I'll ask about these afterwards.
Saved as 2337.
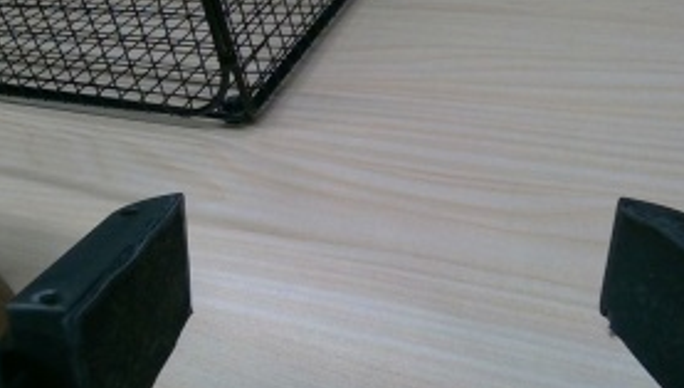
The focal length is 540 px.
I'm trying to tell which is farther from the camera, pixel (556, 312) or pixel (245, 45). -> Pixel (245, 45).
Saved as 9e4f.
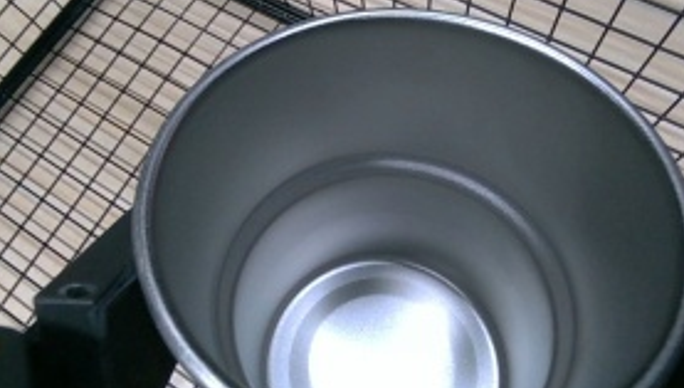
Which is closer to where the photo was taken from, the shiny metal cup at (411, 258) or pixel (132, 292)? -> Pixel (132, 292).
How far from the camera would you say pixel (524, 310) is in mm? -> Roughly 109 mm.
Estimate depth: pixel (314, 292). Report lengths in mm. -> Roughly 125 mm.
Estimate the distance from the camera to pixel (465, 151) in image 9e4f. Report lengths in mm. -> Roughly 107 mm.
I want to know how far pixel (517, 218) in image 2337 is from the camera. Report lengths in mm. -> Roughly 190 mm.
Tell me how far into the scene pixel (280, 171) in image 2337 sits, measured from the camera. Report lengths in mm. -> Roughly 222 mm.
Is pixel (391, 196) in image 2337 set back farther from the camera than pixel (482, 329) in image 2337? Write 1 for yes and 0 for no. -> 1
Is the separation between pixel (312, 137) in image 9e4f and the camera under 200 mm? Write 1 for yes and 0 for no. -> 1
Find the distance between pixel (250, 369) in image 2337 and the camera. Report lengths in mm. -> Roughly 159 mm.
